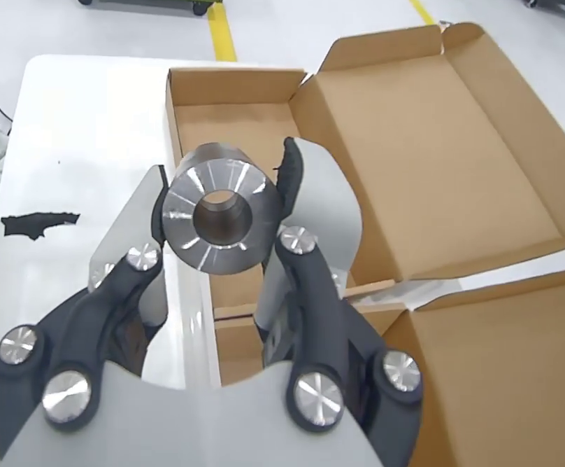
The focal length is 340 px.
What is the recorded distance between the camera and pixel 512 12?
243.2 cm

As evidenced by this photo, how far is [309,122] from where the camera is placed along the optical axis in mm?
491

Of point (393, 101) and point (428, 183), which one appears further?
point (393, 101)

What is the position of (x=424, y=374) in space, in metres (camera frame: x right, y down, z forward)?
(0.132, 0.132, 0.373)

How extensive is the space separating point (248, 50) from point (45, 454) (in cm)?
155.1

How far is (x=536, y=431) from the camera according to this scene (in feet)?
1.112

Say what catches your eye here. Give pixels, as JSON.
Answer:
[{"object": "steel sleeve", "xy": [219, 220]}]

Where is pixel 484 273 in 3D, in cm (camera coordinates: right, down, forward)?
(19.1, 3.6, 36.9)

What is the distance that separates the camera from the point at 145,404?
0.061 meters

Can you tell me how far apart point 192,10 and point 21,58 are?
30.22 inches

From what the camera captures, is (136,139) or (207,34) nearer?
(136,139)

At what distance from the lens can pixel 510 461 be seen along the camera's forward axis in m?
0.339

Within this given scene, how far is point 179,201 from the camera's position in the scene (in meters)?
0.103

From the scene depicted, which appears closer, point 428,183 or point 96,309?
point 96,309

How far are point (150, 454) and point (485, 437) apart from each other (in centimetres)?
37.8

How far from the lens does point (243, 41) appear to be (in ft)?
4.482

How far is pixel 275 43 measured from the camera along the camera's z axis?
1.426 meters

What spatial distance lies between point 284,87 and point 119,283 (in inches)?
18.66
